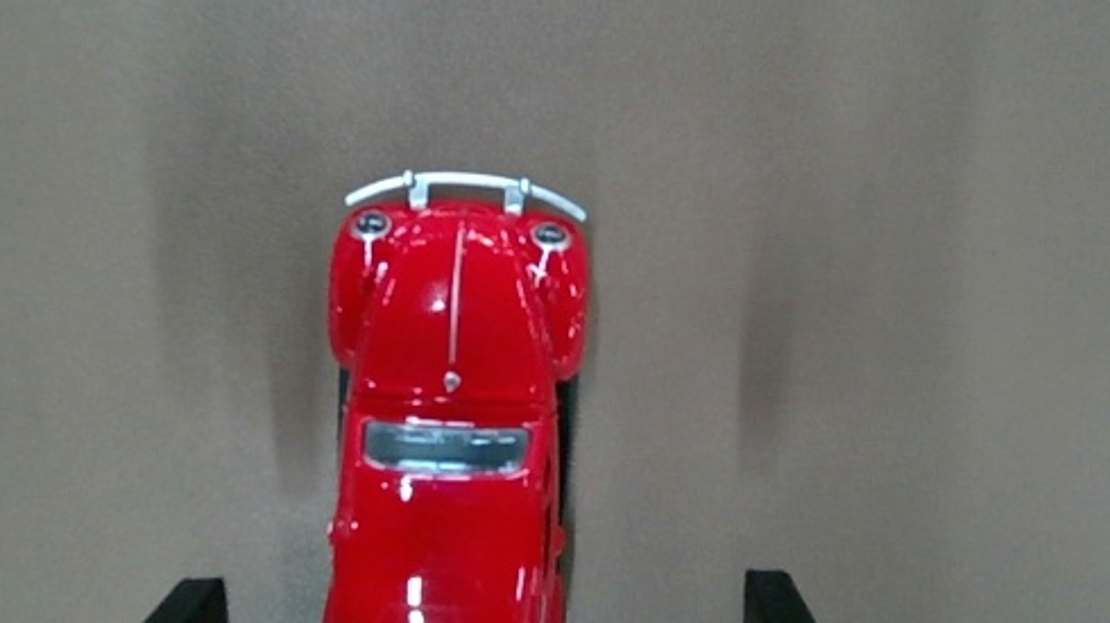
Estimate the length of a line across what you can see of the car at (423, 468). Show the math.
Real span: about 3.7 cm
Opposite edges: (339, 466), (563, 473)
Span in the image = sqrt((563 - 339)^2 + (473 - 466)^2) = 224 px
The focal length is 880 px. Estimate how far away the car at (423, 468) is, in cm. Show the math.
Distance = focal length * real span / span in the image = 880 * 3.7 / 224 = 14.5 cm
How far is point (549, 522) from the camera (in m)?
0.15
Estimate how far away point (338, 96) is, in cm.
16.4
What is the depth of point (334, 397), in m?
0.17
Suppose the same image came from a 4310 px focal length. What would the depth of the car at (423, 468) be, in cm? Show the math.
Distance = focal length * real span / span in the image = 4310 * 3.7 / 224 = 71.2 cm
